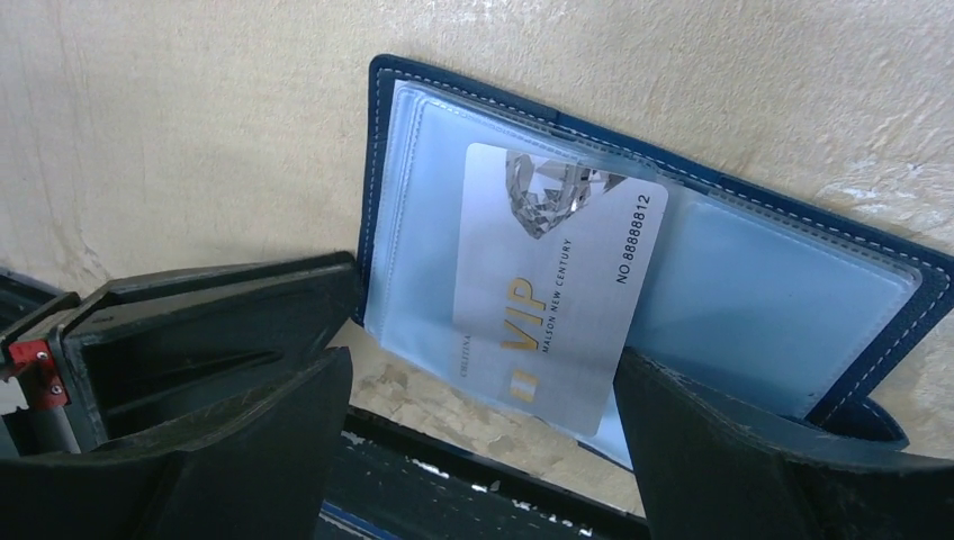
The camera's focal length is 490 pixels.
How far are the pincers' tips from the card holder located at (793, 298)? Reply in plain English. -> The gap is 86 millimetres.
